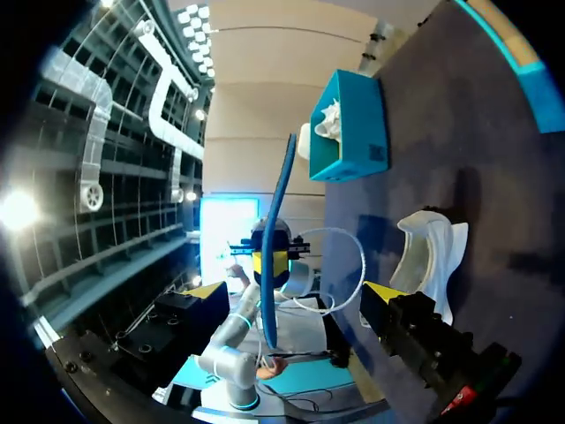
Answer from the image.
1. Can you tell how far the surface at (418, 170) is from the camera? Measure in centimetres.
I'd say 33.1 centimetres.
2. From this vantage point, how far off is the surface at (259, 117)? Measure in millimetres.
Depth: 1934 millimetres.
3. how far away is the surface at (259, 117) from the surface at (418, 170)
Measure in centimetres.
~204.8 centimetres
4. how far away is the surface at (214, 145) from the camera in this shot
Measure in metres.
That's 1.928 metres.
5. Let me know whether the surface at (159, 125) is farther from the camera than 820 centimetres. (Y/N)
N
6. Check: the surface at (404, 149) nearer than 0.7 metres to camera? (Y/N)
Y
